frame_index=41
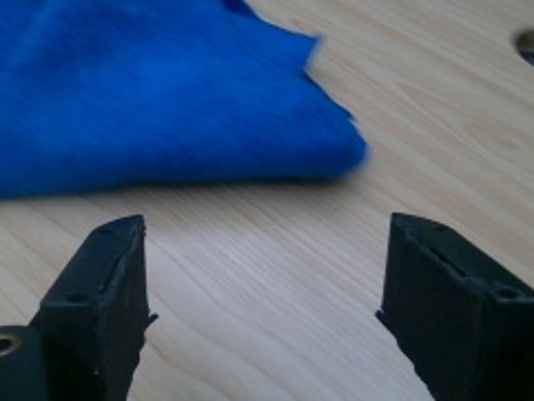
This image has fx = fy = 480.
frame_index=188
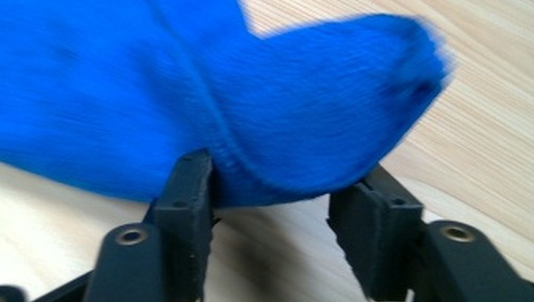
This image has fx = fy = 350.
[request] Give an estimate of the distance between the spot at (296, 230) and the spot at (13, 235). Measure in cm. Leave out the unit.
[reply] 10.0
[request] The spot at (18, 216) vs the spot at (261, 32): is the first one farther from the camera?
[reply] No.
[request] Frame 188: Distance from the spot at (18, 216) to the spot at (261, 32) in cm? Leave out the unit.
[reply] 13.2
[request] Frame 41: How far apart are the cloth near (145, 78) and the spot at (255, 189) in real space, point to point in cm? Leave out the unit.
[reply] 6.7
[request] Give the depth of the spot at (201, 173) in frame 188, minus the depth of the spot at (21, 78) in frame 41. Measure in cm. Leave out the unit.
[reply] -10.5
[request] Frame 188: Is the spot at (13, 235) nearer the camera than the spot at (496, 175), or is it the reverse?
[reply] spot at (13, 235)
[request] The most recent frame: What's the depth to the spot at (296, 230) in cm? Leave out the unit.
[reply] 13.0
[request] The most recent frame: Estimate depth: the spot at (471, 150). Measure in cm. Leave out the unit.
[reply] 16.1
